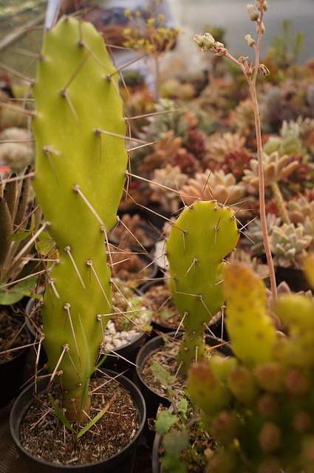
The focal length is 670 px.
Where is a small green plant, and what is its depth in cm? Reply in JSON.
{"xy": [286, 46], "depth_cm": 156.3}
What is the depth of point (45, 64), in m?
0.412
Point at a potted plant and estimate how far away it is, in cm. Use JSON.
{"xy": [77, 228], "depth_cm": 44.3}
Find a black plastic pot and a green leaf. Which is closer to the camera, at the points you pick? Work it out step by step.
Black plastic pot: at (142, 385), depth ≈ 55.8 cm
Green leaf: at (86, 370), depth ≈ 44.3 cm
Depths: 44.3 < 55.8
Closer to the camera: green leaf
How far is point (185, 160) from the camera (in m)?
0.958
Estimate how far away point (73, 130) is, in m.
0.426
